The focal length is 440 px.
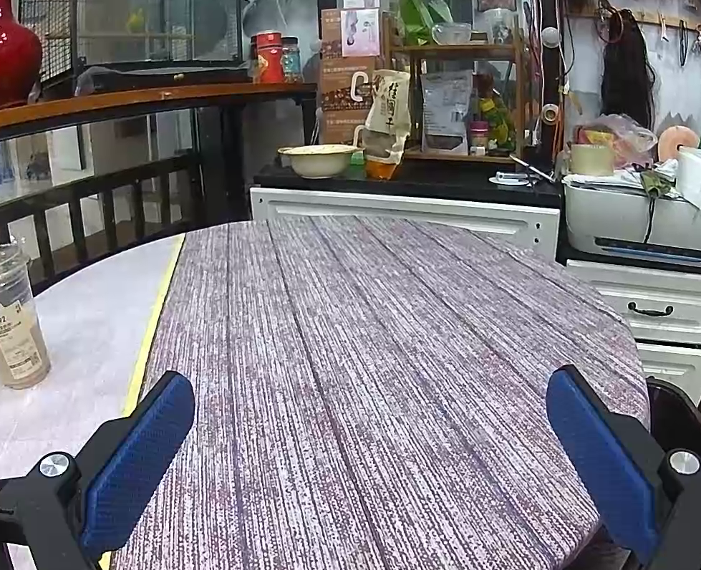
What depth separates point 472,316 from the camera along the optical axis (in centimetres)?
46.8

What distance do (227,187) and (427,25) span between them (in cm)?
97.4

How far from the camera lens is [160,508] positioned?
0.239 metres

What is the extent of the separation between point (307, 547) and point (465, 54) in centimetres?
110.8

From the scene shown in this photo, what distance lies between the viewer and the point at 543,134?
1.074 metres

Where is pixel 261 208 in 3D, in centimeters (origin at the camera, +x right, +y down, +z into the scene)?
(-24.0, -20.4, 115.5)

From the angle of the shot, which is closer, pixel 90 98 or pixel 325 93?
pixel 90 98

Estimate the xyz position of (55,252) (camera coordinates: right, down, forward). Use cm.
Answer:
(-98.3, -8.6, 122.2)

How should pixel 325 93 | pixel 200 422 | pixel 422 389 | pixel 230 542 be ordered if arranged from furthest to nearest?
pixel 325 93
pixel 422 389
pixel 200 422
pixel 230 542

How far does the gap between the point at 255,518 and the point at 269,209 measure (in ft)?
3.224

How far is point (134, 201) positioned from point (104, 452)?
64.35 inches

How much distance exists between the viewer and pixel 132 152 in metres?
1.444

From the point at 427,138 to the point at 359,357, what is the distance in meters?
0.883

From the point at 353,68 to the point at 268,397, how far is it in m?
1.084

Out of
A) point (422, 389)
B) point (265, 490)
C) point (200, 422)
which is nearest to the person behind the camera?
point (265, 490)

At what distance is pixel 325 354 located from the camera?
1.357ft

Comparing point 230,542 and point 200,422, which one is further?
point 200,422

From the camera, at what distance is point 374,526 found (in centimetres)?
23.2

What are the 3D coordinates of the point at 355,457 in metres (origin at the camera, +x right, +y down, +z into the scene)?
(0.003, 0.120, 0.288)

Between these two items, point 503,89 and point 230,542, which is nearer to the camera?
point 230,542

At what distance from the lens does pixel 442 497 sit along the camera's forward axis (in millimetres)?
249

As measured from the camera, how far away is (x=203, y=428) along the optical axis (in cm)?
31.7

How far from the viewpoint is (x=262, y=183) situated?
1146mm
